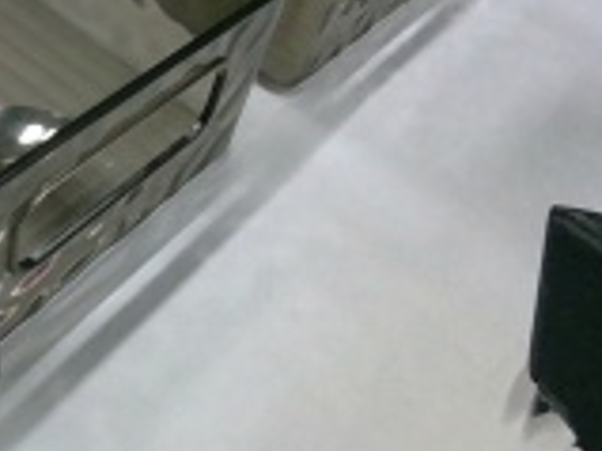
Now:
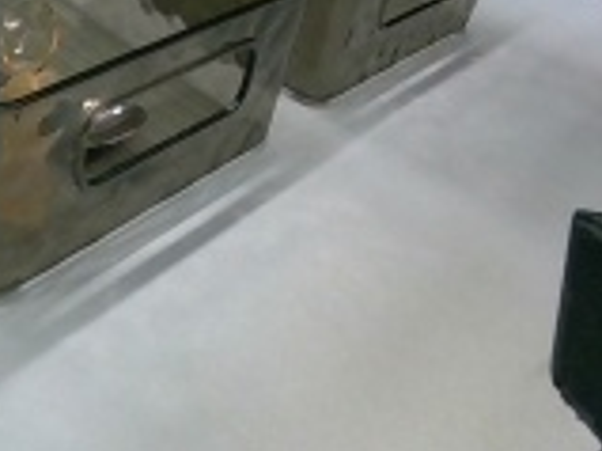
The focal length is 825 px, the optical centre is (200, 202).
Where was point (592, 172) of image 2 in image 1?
[583, 164]
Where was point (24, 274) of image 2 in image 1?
out of view
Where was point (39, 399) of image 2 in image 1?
out of view
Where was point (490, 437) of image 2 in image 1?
out of view
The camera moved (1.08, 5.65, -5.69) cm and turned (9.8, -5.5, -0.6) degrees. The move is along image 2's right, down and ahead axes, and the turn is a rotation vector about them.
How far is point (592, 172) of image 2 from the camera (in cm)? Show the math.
Match in image 1: (583, 164)
Lens distortion: small
Corrected for the turn = (583, 164) rotated by (-9.8, 5.5, 0.6) degrees = (687, 312)
Shift in y = 312 - 172 = 140 px
Pixels from centre = 312 - 202 = 110 px
Depth = (focal length * move down - pixels from centre * move ahead) / shift = (825 * 5.65 - 110 * (-5.69)) / 140 = (4661.25 - (-625.9)) / 140 = 5287.15 / 140 = 37.8 cm
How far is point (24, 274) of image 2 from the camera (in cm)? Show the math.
Match in image 1: out of view, so can't triangulate
Depth by eye ≈ 26.3 cm
